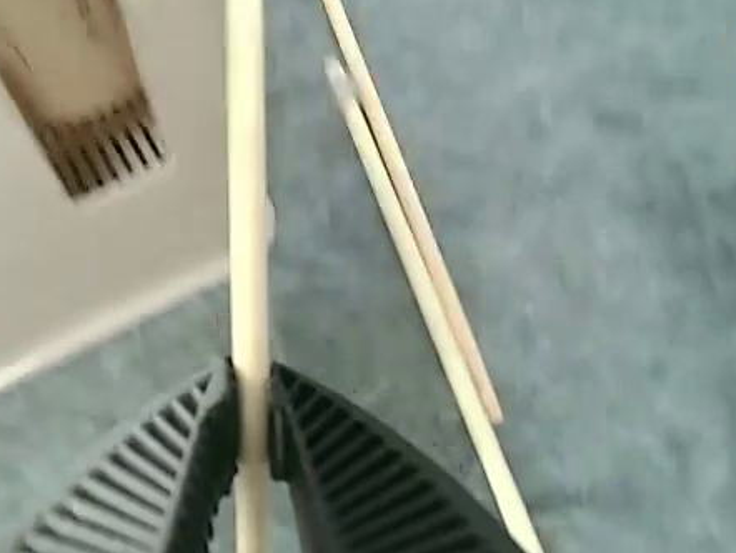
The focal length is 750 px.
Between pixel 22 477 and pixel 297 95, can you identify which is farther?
pixel 297 95

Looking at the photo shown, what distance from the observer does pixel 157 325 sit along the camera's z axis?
0.204 meters

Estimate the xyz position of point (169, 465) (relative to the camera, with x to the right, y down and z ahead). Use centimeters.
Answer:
(-2.6, 2.5, 9.8)

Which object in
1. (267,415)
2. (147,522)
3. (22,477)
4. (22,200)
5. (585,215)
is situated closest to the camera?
(147,522)

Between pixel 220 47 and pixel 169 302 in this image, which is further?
pixel 169 302

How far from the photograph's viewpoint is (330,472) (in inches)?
3.95

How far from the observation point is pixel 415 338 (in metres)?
0.205

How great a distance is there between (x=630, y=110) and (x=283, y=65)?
110 mm

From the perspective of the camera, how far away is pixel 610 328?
0.209 m

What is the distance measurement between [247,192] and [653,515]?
0.433 feet

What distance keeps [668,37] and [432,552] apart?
216mm

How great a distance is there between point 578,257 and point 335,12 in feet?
0.375

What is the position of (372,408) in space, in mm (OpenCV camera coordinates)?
(1, 34, 195)

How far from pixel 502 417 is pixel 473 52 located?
0.392 feet

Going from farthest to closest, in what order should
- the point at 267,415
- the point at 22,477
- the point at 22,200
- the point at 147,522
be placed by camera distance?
1. the point at 22,477
2. the point at 22,200
3. the point at 267,415
4. the point at 147,522

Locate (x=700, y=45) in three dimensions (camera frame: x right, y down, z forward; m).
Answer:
(0.107, -0.074, 0.248)

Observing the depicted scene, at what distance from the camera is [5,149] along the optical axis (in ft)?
0.430

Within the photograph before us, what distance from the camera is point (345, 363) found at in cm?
20.1

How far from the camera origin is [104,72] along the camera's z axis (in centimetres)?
13.4

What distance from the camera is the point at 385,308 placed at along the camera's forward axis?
8.18 inches

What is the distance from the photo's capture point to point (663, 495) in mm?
190

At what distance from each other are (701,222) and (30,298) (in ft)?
0.601

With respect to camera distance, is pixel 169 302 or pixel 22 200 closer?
pixel 22 200
